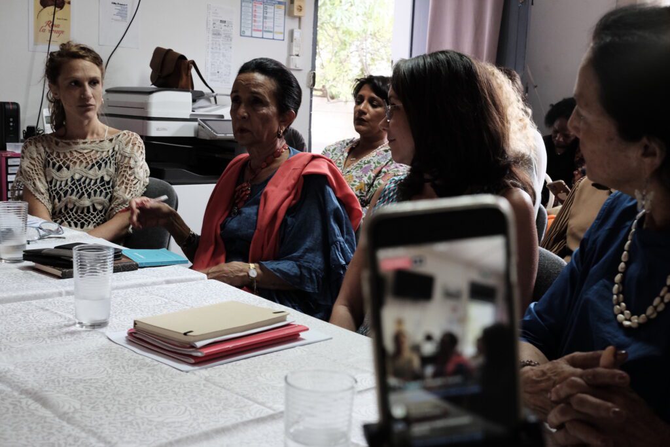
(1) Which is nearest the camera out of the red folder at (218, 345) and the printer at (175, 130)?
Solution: The red folder.
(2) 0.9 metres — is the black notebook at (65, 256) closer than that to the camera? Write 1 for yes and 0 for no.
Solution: 0
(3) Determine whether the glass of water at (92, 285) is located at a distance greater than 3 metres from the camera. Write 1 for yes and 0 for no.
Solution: 0
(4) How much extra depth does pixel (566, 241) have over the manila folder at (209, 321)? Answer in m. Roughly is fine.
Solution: Roughly 1.0 metres.
